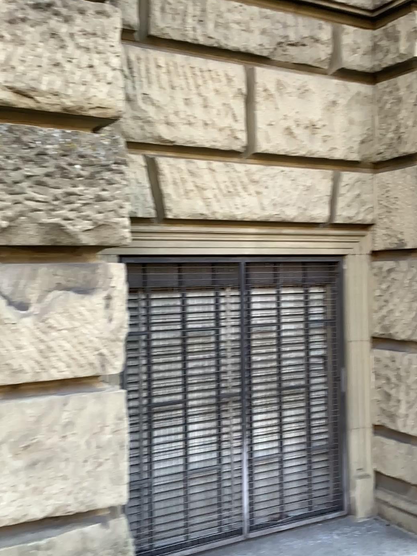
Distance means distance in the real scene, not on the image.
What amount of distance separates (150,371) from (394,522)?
5.27ft

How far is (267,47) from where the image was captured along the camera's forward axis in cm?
340

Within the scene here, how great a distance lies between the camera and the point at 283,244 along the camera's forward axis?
347cm

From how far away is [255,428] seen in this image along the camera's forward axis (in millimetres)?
3651

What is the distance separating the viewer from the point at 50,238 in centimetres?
240

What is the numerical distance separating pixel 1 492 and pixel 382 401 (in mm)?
2061

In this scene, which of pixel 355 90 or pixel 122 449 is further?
pixel 355 90

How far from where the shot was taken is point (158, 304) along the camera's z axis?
3.34 m

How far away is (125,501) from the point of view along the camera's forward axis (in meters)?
3.24

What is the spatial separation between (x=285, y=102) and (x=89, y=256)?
60.6 inches

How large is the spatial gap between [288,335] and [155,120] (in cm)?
147

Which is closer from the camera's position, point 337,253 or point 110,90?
point 110,90

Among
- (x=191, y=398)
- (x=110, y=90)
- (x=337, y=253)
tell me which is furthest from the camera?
(x=337, y=253)

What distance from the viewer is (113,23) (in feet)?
8.49

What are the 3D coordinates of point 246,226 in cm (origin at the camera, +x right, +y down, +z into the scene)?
(20, -27, 334)

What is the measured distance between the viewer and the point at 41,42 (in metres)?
2.41

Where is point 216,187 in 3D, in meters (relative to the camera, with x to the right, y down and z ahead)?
(0.04, -0.46, 3.24)

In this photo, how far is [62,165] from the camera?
2.40 metres

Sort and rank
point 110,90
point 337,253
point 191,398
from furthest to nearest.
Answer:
point 337,253, point 191,398, point 110,90

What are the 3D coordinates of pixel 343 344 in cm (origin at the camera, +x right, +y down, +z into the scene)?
(80, 39, 379)

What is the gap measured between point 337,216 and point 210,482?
1.62 meters

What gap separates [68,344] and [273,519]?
1890mm

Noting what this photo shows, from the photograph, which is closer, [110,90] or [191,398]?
[110,90]
